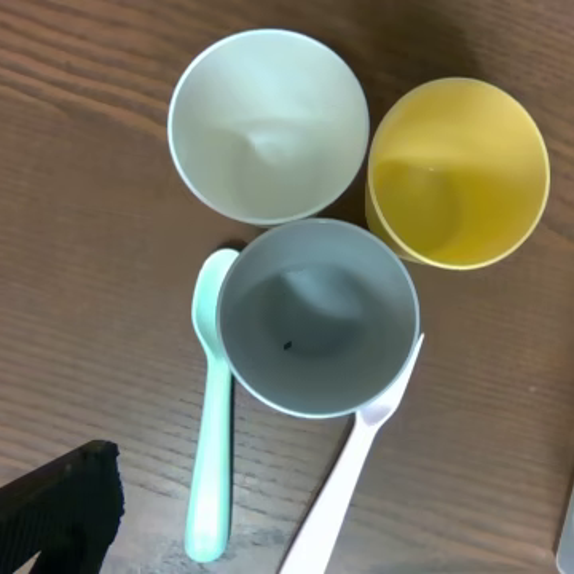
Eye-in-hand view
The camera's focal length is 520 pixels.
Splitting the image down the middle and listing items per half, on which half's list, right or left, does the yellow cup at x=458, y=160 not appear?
left
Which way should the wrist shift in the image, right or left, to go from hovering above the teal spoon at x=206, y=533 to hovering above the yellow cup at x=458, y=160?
right
